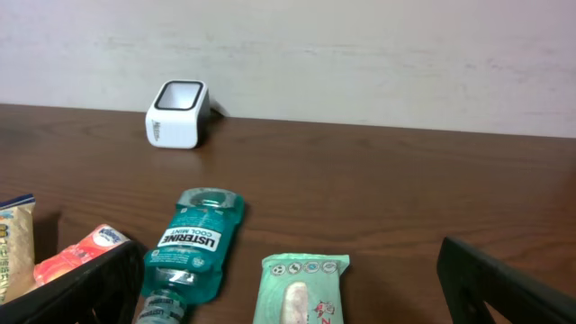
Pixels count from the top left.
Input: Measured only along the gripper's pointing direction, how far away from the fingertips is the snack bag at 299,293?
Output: 9.5 cm
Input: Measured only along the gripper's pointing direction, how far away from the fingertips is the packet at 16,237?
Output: 14.5 cm
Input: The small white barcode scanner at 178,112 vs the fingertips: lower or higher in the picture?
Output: higher
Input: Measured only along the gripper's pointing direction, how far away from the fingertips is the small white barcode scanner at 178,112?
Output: 39.3 cm
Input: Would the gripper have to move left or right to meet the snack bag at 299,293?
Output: right
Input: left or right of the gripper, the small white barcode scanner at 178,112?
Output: left
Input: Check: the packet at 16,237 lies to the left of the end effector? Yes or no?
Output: yes
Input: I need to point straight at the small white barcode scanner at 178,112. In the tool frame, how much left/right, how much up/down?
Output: left 17.7 cm / down 5.4 cm
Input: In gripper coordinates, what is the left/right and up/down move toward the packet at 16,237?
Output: left 25.5 cm / down 10.8 cm
